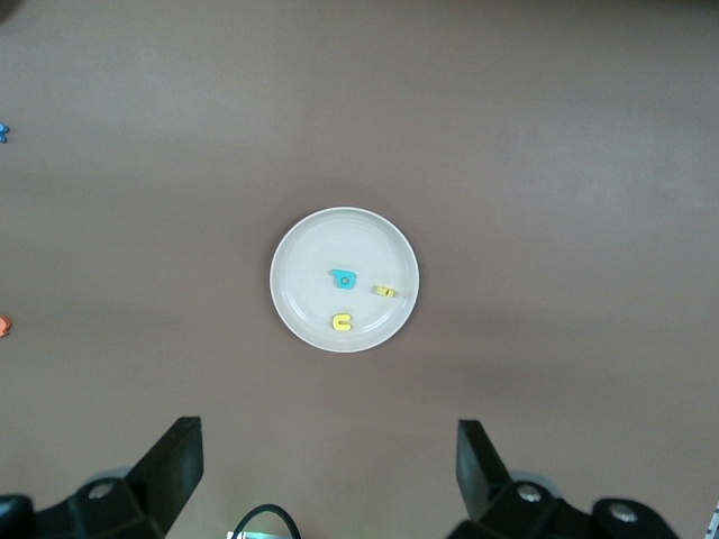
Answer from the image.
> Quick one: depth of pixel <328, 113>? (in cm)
Looking through the camera, pixel <328, 113> is about 56.4 cm away.
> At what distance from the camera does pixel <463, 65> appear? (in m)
Looking through the camera, pixel <463, 65> is about 0.558 m away.
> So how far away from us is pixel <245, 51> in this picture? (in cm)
Pixel <245, 51> is at a depth of 54.6 cm.
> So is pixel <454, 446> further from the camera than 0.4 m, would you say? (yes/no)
yes
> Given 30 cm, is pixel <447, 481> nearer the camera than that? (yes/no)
no
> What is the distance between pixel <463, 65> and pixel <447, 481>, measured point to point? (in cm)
Going straight from pixel <463, 65> to pixel <447, 481> covers 60.0 cm.
